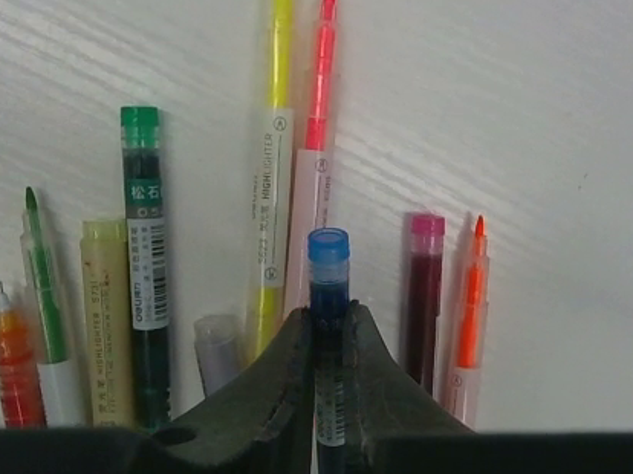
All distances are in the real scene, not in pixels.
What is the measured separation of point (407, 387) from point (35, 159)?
0.117m

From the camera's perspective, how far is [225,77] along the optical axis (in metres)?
0.162

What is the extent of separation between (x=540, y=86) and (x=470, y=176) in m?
0.034

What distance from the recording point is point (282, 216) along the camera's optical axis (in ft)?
0.548

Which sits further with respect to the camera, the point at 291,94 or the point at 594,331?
the point at 594,331

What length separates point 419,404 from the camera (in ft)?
0.276

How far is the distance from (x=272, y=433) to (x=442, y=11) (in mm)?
135

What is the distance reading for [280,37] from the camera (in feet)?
0.526

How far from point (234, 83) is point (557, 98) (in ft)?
0.310

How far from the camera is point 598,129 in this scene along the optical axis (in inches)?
7.06

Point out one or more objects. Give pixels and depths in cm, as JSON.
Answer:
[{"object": "blue pen", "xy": [329, 259], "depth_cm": 13.4}]

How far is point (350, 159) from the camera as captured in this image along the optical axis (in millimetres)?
170

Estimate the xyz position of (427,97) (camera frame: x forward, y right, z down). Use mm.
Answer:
(170, 32, -40)

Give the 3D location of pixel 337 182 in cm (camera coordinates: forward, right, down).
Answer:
(17.1, 0.6, -1.5)

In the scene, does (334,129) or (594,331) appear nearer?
(334,129)

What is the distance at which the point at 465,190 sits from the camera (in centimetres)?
17.6

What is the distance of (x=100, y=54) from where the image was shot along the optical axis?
15.7cm
